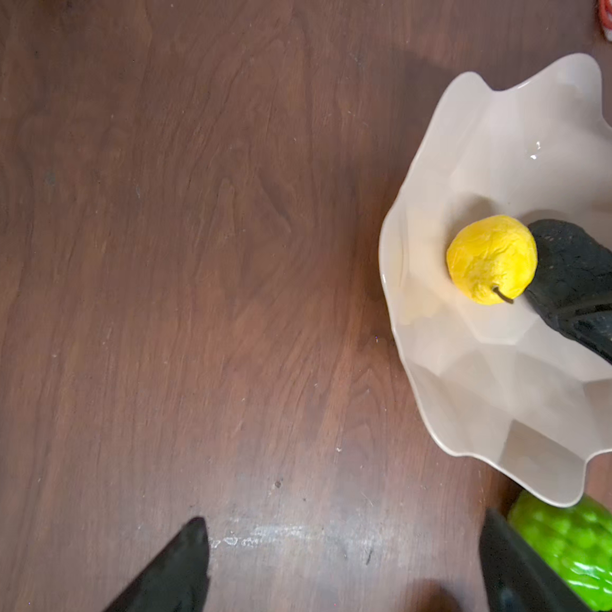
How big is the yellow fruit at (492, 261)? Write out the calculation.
Physical size ≈ 5.0 cm
Edges: (480, 220), (503, 295)
Apparent size = √((503 - 480)² + (295 - 220)²) = 78 px
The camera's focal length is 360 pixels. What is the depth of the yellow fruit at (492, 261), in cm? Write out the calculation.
Depth = focal length × physical size / apparent size = 360 × 5.0 / 78 = 23.1 cm
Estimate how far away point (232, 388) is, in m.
0.22
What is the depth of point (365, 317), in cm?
24.4
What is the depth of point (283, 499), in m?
0.23
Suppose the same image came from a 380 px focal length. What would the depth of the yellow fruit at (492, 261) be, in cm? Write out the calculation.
Depth = focal length × physical size / apparent size = 380 × 5.0 / 78 = 24.4 cm
